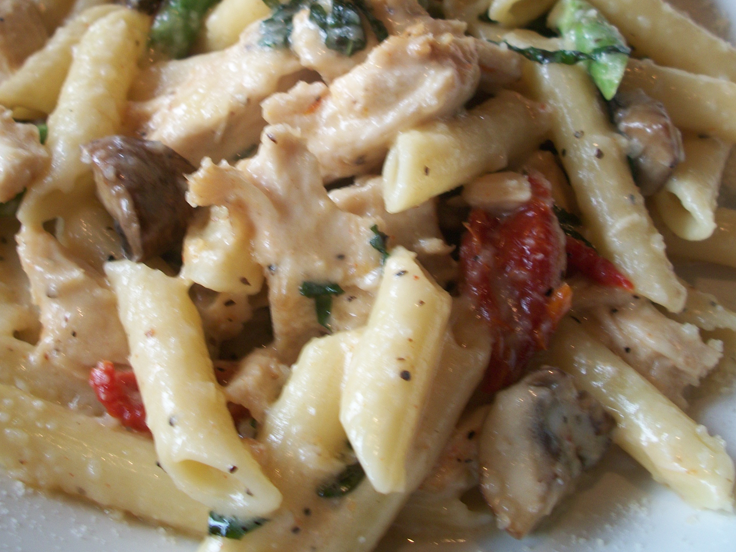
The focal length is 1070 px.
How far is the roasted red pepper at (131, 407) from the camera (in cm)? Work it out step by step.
Opposite edges: (88, 377), (254, 433)
True size ≈ 2.8 cm
Size in the image = √((254 − 88)² + (433 − 377)²) = 175 px
Distance from the camera = focal length × true size ÷ size in the image = 1070 × 2.8 ÷ 175 = 17.1 cm
